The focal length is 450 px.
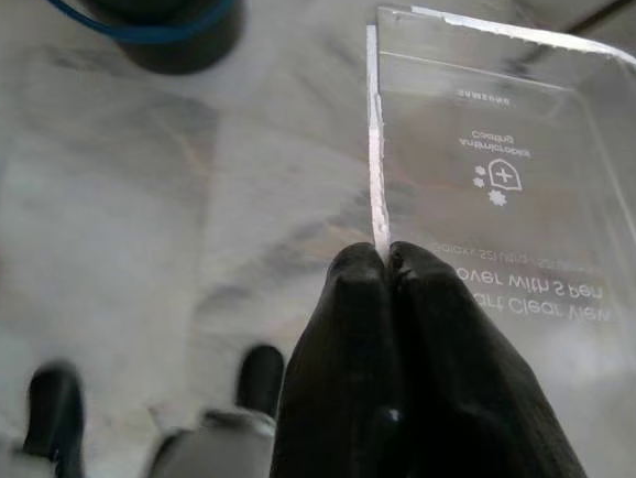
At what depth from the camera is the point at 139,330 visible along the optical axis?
663 mm

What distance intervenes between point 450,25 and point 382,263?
10.4 centimetres

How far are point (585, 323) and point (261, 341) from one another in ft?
1.923

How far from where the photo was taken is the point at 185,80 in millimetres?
801

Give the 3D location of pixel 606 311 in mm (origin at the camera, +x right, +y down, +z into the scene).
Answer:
(78, 19, 120)

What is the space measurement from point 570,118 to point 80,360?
0.696 metres

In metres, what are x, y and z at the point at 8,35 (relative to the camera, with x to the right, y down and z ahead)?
(-0.596, -0.391, 0.854)

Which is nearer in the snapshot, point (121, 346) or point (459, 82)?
point (459, 82)

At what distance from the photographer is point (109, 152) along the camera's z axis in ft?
2.565

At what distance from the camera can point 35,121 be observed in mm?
824

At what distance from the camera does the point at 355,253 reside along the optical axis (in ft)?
0.278

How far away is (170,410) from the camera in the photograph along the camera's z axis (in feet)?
2.122

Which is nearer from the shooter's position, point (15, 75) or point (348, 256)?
point (348, 256)

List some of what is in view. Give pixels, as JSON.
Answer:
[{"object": "clear plastic package", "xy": [497, 155]}]

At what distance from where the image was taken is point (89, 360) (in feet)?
2.147

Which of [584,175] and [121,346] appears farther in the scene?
[121,346]

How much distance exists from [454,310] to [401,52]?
4.52 inches

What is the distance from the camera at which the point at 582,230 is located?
0.135m
